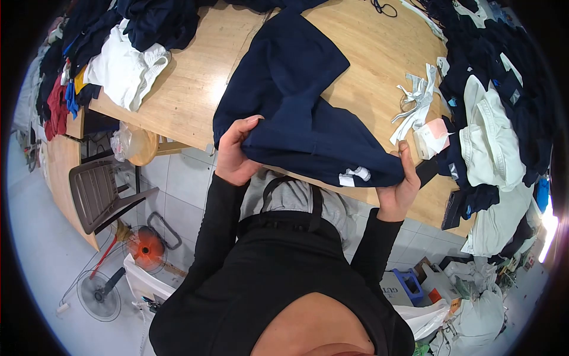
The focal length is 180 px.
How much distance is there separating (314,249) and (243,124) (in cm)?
24.7

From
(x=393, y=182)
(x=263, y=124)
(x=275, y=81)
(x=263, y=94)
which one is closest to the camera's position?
(x=263, y=124)

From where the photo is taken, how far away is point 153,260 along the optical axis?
55.49 inches

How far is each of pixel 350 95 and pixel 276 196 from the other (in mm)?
317

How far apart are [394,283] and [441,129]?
1.703 metres

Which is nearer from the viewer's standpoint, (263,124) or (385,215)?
(263,124)

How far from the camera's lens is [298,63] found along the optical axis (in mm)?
367

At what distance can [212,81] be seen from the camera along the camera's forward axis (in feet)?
1.335

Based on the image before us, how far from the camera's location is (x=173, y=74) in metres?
0.392

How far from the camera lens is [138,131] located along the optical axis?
60.8 cm

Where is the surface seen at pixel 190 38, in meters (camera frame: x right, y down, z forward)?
(-0.280, -0.402, 0.356)

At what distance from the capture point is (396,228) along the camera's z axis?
34.9cm

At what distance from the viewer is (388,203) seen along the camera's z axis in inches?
12.61

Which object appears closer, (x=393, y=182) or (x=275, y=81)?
(x=393, y=182)

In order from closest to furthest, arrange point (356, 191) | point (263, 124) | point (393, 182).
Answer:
1. point (263, 124)
2. point (393, 182)
3. point (356, 191)

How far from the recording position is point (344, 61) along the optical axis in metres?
0.387

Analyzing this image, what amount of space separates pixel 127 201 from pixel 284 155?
1.862 metres

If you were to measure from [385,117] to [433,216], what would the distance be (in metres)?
0.437

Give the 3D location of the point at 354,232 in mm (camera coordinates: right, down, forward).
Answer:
(197, 162, 493)

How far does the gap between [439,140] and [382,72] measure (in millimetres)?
256

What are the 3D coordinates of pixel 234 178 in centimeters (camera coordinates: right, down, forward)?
(-9.2, 0.3, 31.5)

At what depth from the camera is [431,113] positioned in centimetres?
42.6
